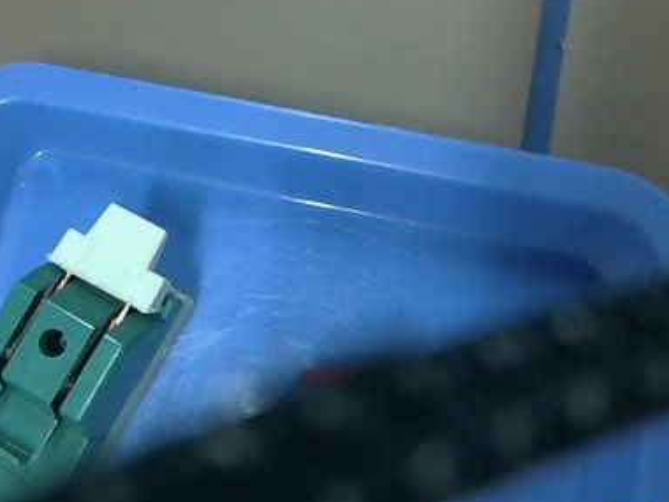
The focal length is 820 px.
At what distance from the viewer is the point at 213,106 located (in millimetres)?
267

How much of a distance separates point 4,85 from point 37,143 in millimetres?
26

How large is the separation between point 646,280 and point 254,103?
0.138 meters

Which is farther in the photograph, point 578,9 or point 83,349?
point 578,9

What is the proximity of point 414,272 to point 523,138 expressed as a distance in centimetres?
6.1

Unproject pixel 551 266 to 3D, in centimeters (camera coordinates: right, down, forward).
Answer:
(7.4, 0.5, 28.3)

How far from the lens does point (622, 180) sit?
25.8 centimetres

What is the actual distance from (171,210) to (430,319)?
0.326ft

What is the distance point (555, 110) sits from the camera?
0.293 meters

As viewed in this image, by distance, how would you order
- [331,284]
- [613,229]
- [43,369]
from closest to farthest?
[43,369] < [613,229] < [331,284]

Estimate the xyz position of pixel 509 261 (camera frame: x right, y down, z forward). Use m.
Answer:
(0.060, 0.004, 0.284)

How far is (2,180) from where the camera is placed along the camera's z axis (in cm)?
28.7

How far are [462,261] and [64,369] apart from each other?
0.446ft

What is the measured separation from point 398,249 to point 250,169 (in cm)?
5.8

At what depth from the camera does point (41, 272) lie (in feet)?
0.824

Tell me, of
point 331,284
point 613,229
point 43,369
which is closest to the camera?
point 43,369

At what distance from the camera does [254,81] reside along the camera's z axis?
298 mm

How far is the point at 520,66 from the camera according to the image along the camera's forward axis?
0.969ft

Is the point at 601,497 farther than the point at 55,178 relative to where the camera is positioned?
No

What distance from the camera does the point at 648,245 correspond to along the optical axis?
0.846ft

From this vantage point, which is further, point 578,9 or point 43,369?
point 578,9

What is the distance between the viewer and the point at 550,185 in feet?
0.850

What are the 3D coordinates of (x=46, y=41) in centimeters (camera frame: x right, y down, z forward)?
(-10.9, -7.9, 30.2)
